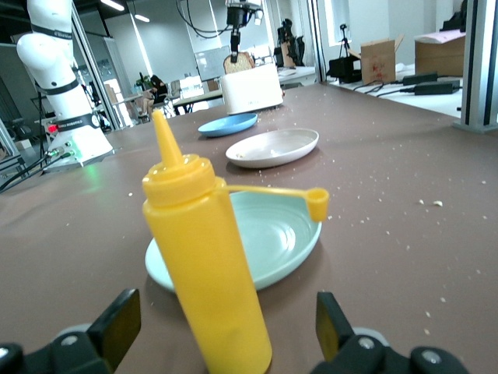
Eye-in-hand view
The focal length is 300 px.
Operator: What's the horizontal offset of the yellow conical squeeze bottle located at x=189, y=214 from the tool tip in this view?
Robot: Left 2.0 cm.
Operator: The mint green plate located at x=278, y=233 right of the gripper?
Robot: Yes.
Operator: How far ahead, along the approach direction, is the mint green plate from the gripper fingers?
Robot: 18.9 cm.
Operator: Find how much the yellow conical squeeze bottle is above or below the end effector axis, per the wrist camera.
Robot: Up 4.8 cm.
